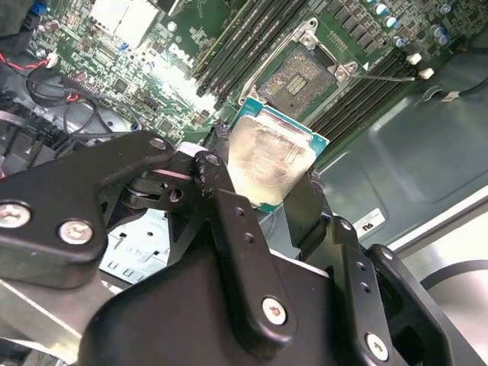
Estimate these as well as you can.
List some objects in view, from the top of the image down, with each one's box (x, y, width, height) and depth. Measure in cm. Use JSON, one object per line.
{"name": "green motherboard", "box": [29, 0, 459, 143], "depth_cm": 28.5}
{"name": "black ram slot", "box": [216, 0, 91, 108], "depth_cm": 28.8}
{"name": "black ram slot", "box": [209, 0, 80, 92], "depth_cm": 26.1}
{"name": "black ram slot", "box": [195, 0, 80, 84], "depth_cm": 28.4}
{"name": "metal cpu socket", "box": [258, 45, 78, 74], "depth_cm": 28.9}
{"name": "black ram slot", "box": [310, 50, 106, 101], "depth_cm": 30.1}
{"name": "black cable", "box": [26, 66, 44, 42], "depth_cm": 28.8}
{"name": "black cable", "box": [434, 76, 54, 22], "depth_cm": 23.5}
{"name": "black cable", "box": [52, 98, 49, 58], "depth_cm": 26.7}
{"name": "black cable", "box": [72, 132, 58, 8], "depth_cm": 30.6}
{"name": "black cable", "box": [55, 139, 22, 20], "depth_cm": 27.0}

